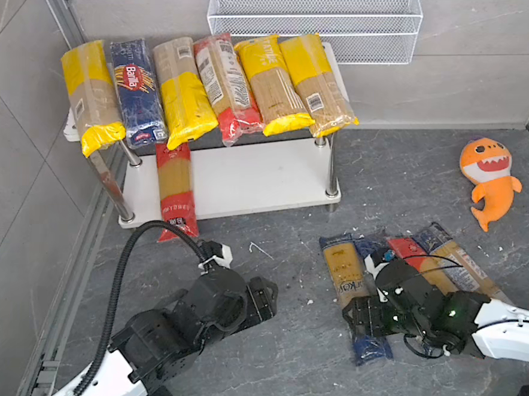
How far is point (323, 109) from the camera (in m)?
0.733
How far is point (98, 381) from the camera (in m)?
0.485
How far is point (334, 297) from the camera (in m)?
0.912
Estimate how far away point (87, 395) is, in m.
0.474
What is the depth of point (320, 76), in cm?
78.5
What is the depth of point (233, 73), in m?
0.792
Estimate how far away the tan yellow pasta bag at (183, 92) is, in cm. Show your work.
Endpoints: (159, 97), (207, 86)
Physical size ~ 8.4 cm
Size in the image = sqrt((207 - 159)**2 + (97 - 86)**2) = 49 px
Focal length ~ 440 px
Distance = focal length * physical size / size in the image = 440 * 8.4 / 49 = 75.4 cm
